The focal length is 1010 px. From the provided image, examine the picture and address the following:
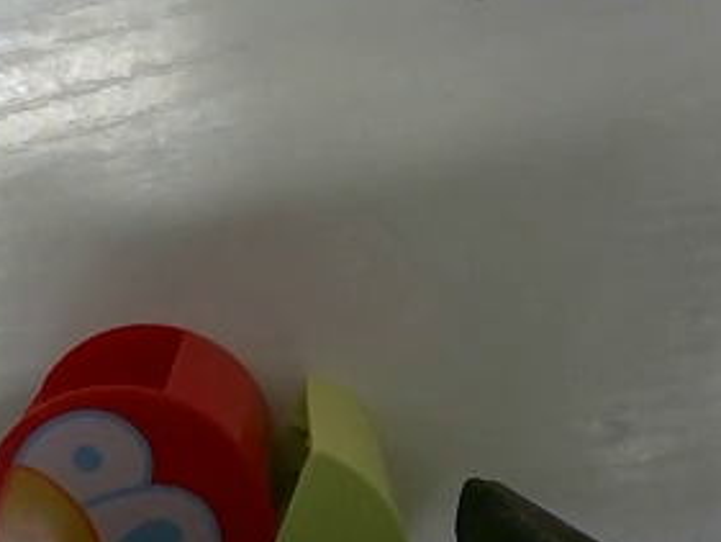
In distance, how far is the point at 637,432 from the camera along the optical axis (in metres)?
0.161

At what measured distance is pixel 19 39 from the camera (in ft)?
0.463

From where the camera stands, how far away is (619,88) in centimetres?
15.0

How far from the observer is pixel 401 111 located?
0.485ft

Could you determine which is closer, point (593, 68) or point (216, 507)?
point (216, 507)

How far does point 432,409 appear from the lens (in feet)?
0.516

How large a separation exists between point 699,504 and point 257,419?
0.072 m

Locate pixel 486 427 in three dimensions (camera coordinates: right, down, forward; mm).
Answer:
(19, 24, 159)

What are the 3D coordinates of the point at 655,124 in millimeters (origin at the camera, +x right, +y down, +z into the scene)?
(41, -20, 151)

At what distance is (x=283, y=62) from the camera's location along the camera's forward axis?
0.476 feet

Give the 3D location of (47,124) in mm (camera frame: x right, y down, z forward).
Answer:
(-45, -21, 144)

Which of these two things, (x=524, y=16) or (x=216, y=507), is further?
(x=524, y=16)

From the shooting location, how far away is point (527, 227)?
15.3cm

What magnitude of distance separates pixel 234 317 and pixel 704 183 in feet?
0.230

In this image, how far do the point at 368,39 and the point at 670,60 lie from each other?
0.042 m

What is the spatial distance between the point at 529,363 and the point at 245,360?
0.142 ft

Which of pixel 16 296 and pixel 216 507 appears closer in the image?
pixel 216 507

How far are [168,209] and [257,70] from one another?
0.024 meters

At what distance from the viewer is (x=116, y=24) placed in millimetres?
142

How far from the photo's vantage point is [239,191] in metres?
0.148
